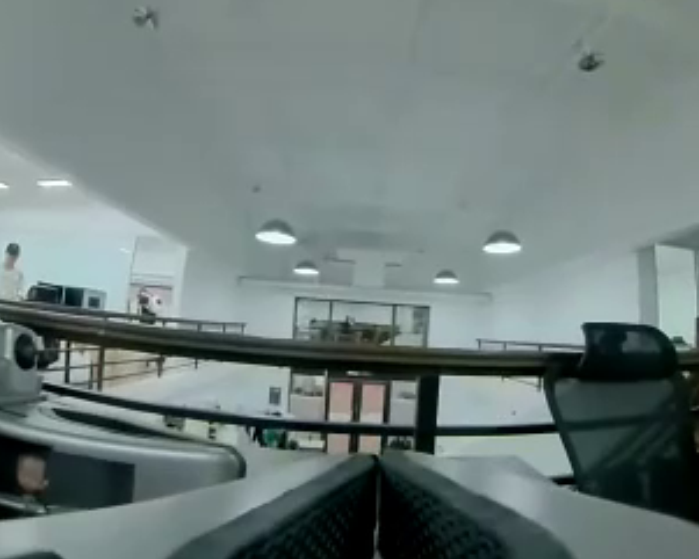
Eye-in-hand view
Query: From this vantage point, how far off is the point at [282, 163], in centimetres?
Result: approximately 485.5 cm
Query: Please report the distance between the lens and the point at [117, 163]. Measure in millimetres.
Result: approximately 3449 mm
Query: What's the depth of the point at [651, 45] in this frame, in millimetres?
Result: approximately 1993 mm
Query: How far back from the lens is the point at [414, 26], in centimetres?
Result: approximately 249.9 cm
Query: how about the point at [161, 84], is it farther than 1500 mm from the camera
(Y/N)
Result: Y
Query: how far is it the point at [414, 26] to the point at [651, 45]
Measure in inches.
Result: approximately 80.7 in
